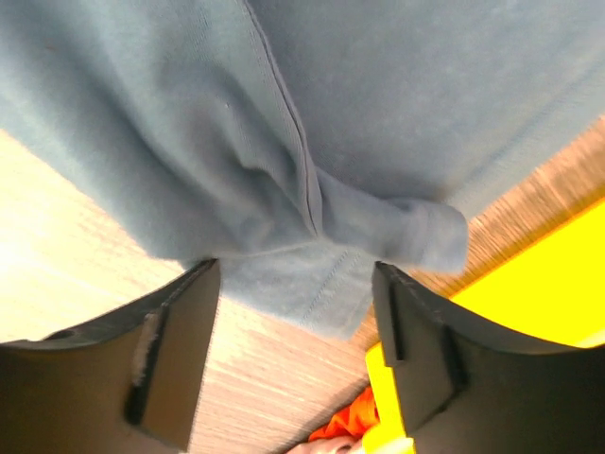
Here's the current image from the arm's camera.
Project the fingertip-to-grey cloth @ <293, 141> vector onto the approach axis: how long is it, in meters? 0.029
Does the hand's line of travel pass the grey cloth @ <293, 141> at a distance of 0.019 meters or less? no
